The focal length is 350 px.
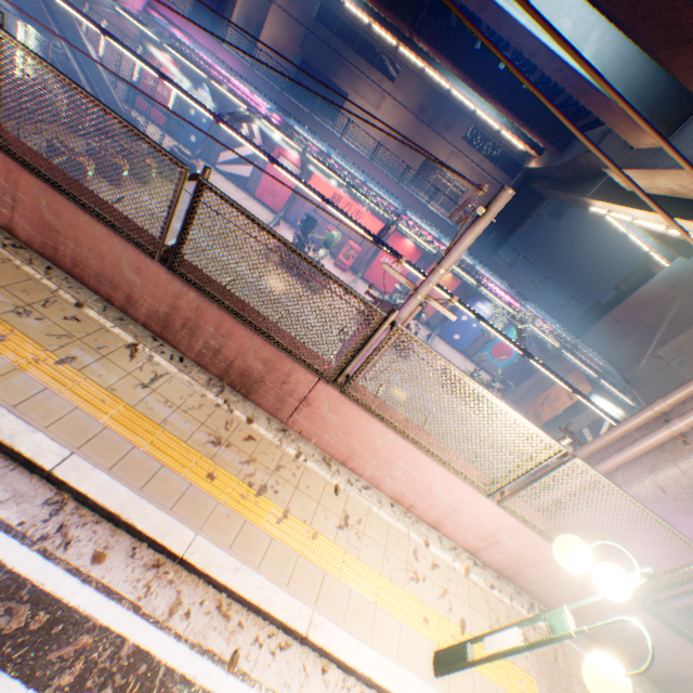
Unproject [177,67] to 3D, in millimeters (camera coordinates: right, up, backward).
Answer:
(-11760, 19350, -24047)

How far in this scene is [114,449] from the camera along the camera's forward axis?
3.44m

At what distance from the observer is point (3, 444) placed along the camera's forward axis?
304cm

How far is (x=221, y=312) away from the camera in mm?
4242

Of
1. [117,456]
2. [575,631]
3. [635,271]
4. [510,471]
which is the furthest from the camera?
[635,271]

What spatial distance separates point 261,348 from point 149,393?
1.38m

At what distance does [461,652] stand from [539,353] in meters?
27.3

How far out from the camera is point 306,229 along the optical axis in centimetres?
2139

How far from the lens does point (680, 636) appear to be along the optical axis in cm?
483

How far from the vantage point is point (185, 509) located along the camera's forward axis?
3428 mm

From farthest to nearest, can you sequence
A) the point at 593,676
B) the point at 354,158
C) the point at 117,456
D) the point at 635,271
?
the point at 635,271
the point at 354,158
the point at 117,456
the point at 593,676

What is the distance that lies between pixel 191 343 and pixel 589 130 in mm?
24757

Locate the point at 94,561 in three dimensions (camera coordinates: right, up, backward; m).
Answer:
(-2.14, -1.83, -2.95)

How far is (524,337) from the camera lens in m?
14.0

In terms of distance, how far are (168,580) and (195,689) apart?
0.82 m

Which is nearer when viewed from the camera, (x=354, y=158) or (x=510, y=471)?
(x=510, y=471)

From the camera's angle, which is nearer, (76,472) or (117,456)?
(76,472)

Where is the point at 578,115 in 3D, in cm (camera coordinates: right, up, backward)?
(1255, 1249, -1872)

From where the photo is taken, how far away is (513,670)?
418 centimetres

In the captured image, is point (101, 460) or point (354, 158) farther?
point (354, 158)

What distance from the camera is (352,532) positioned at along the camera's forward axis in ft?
14.1

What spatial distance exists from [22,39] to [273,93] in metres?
13.7

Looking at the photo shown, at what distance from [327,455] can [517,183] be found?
3350 cm
